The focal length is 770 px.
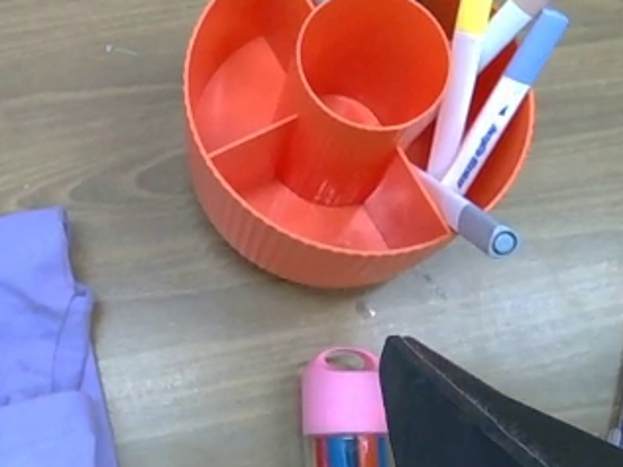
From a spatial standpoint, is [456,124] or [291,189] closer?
[456,124]

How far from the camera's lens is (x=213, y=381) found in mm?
381

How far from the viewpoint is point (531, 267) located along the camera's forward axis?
42.6 centimetres

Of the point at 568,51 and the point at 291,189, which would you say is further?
the point at 568,51

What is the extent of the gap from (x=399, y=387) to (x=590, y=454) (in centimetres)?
5.1

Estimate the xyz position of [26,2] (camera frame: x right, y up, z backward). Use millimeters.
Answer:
(-161, 131, -422)

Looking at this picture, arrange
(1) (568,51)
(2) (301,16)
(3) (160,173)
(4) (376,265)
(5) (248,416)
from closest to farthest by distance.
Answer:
(4) (376,265) < (2) (301,16) < (5) (248,416) < (3) (160,173) < (1) (568,51)

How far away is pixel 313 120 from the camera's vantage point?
310mm

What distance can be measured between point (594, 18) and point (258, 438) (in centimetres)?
31.2

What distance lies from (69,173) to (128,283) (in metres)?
0.068

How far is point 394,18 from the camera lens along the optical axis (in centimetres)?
33.0

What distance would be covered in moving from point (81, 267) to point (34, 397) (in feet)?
0.246

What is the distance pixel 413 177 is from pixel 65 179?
0.186 meters

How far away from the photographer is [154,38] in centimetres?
42.9

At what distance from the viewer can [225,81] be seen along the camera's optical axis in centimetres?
39.7

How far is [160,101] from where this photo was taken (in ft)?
1.377

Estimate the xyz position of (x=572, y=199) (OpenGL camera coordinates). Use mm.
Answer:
(140, 18, -442)

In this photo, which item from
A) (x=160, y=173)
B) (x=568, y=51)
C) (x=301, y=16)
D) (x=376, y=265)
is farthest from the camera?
(x=568, y=51)

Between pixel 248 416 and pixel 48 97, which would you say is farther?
pixel 48 97

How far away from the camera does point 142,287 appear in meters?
0.388

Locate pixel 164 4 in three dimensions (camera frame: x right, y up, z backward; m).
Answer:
(-0.084, 0.131, -0.436)

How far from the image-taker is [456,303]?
16.28 inches

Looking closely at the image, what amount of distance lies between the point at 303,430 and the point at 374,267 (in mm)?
87
